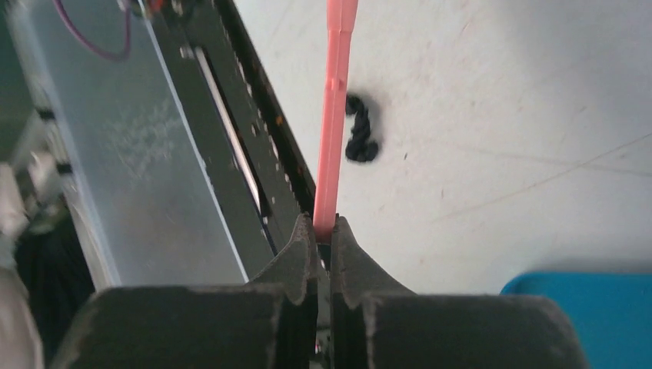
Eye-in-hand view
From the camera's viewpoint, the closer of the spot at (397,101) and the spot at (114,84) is the spot at (397,101).
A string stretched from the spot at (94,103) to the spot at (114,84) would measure 3.2 in.
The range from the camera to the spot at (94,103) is 22.8 in.
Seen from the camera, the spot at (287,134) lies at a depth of 14.7 in.
